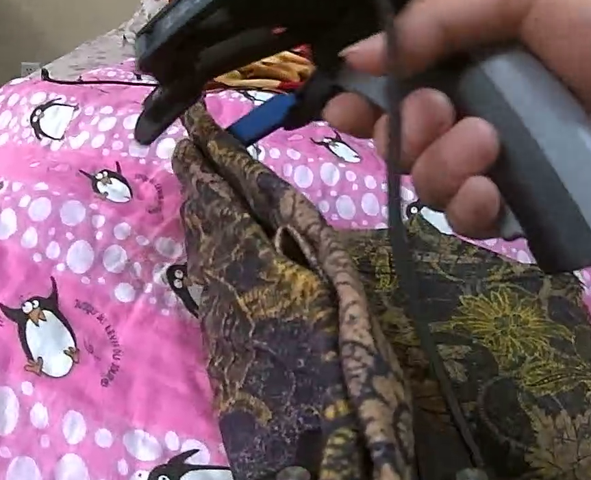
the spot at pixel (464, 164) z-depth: 11.0 cm
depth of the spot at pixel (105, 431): 16.2 cm
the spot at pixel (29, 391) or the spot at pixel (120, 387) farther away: The spot at pixel (120, 387)
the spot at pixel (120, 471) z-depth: 15.0 cm
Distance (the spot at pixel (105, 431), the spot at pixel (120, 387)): 2.6 cm
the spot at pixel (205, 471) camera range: 16.5 cm
